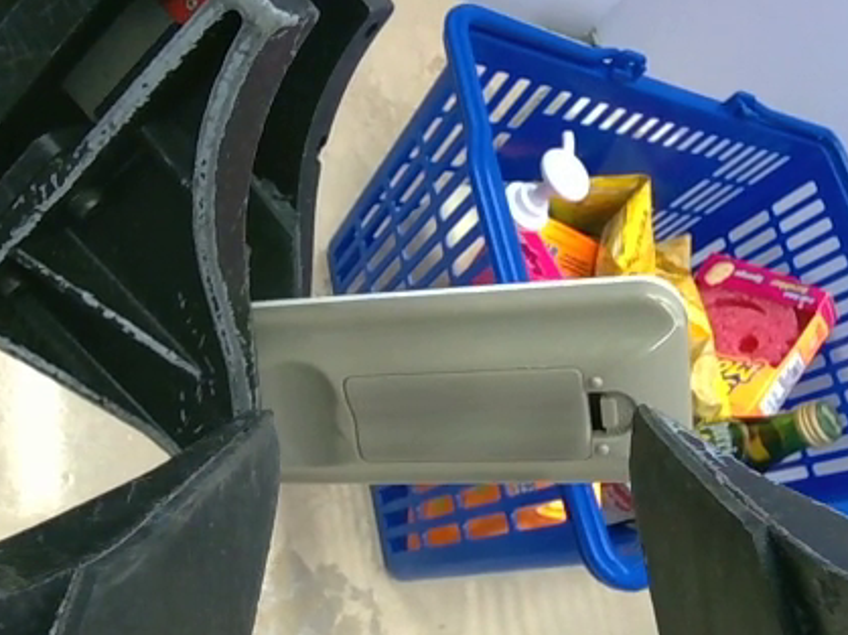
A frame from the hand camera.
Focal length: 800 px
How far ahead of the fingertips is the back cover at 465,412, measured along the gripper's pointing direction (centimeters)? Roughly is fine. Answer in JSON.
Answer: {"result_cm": 2}
